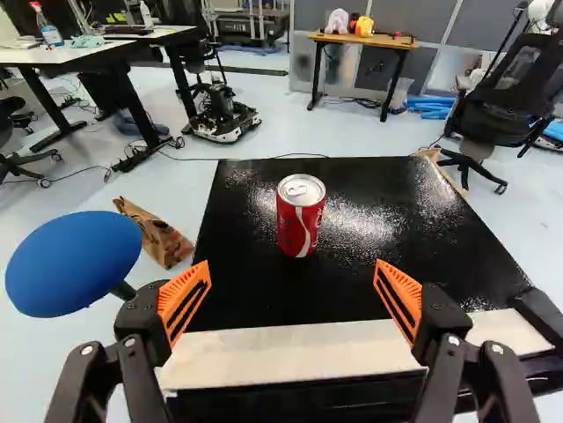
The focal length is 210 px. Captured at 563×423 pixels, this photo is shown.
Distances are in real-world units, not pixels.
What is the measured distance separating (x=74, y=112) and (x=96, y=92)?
465 mm

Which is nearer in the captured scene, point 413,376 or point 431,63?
point 413,376

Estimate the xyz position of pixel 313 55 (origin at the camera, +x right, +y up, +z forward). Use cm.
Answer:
(30.1, 209.1, 264.4)

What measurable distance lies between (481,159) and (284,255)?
80.96 inches

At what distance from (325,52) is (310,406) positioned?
3222 mm

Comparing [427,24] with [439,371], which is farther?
[427,24]

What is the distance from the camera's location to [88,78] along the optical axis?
2.231 metres

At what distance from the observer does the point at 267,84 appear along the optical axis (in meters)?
3.177

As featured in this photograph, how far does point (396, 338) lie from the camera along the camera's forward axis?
0.230 meters

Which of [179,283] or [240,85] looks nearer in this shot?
[179,283]

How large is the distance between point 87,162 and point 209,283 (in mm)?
2419

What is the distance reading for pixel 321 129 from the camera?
7.426 feet

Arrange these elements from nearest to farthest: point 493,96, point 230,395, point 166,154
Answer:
point 230,395 → point 493,96 → point 166,154

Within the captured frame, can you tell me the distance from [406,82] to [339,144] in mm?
1219

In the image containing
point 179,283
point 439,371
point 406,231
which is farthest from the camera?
point 406,231

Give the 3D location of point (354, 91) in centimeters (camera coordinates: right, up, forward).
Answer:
(83.4, 167.6, 272.2)

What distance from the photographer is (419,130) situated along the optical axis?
229.4 cm

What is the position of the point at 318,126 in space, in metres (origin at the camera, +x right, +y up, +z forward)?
(0.308, 1.027, 2.302)

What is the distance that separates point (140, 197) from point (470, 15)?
3.475 m

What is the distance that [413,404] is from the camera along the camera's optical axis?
0.649 ft

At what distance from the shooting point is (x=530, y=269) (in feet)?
4.008

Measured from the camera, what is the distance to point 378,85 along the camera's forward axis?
8.499ft

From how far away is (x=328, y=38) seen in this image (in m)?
1.967
